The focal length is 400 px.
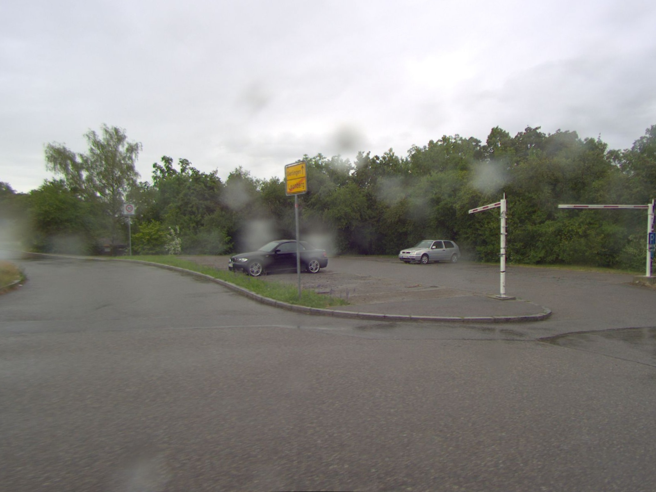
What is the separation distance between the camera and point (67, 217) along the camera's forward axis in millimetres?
33330

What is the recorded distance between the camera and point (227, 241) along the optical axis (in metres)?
33.6

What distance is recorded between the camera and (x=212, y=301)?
881cm

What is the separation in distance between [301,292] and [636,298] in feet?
29.5

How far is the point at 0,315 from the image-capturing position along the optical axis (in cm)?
661

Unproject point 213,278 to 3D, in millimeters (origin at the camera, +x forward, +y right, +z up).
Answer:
(12272, -3490, -964)

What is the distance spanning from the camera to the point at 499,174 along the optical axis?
2756 cm

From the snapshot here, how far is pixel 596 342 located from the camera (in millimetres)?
6408

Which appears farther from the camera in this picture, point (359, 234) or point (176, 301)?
point (359, 234)

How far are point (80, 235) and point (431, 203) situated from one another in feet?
95.7

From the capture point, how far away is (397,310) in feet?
25.9

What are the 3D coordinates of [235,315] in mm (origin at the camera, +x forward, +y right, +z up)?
(7355, -1695, -1226)

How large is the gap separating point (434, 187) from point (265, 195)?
557 inches

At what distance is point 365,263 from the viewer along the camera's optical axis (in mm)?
20734

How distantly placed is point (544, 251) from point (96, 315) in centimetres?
2262

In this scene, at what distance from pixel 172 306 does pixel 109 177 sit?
40965 mm

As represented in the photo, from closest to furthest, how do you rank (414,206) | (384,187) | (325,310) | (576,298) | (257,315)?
(257,315) < (325,310) < (576,298) < (414,206) < (384,187)

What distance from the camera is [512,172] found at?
2522 centimetres

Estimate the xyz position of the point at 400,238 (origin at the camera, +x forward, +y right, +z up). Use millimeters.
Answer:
(32872, 5875, 631)

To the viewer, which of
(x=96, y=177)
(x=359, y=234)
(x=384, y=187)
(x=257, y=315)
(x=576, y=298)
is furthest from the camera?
(x=96, y=177)

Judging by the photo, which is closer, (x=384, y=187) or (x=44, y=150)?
(x=384, y=187)

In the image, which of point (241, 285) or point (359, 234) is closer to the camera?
point (241, 285)

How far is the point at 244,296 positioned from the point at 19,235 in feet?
108
